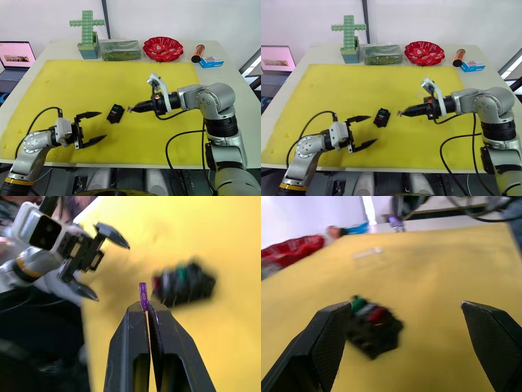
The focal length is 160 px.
Please tell me the depth of the red fuse at (376, 315) as seen from the camera. Report lengths in cm. Reply in plain English.
The red fuse at (376, 315) lies at roughly 15.0 cm from the camera.

Range to the point at (397, 265)? Report lengths in cm. Reply in plain English.
The image puts the point at (397, 265) at a depth of 32.1 cm.

How far are the point at (328, 308) and the green fuse at (359, 303) from each other? Report lengths in cm. Reply in plain English.
The Euclidean distance from the point at (328, 308) to the green fuse at (359, 303) measures 8.6 cm.

For the point at (371, 303) and the point at (381, 281), which is farther from the camera? Reply in plain English.
In this photo, of the point at (371, 303) and the point at (381, 281), the more distant one is the point at (381, 281).

Estimate depth: the green fuse at (359, 303). Report lengths in cm. Reply in plain English.
Relative to the camera, the green fuse at (359, 303) sits at a depth of 16.7 cm.

Could you figure out which of the point at (328, 308) and the point at (462, 307) is farther away? Reply in plain English.
Ranking the point at (328, 308) and the point at (462, 307) by depth, the farther comes out as the point at (462, 307).

distance camera the point at (384, 353)
Report lengths in cm. Reply in plain English.
The camera sees the point at (384, 353) at a depth of 15.4 cm.

